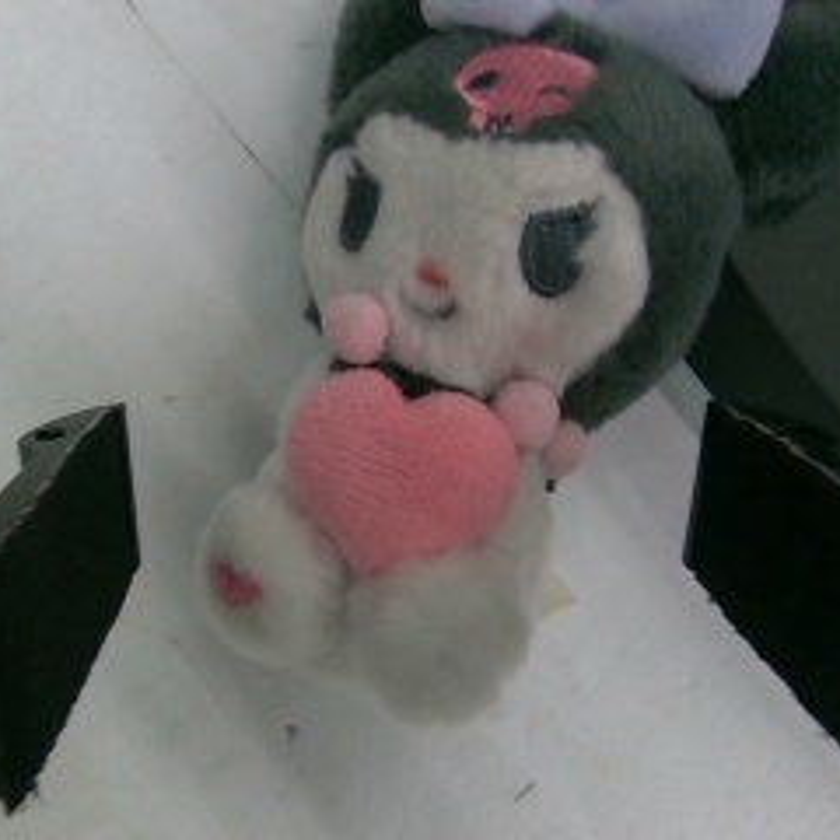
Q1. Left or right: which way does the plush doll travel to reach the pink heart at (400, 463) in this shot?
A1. left

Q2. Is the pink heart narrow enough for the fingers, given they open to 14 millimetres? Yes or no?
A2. no

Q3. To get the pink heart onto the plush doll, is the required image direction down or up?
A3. up

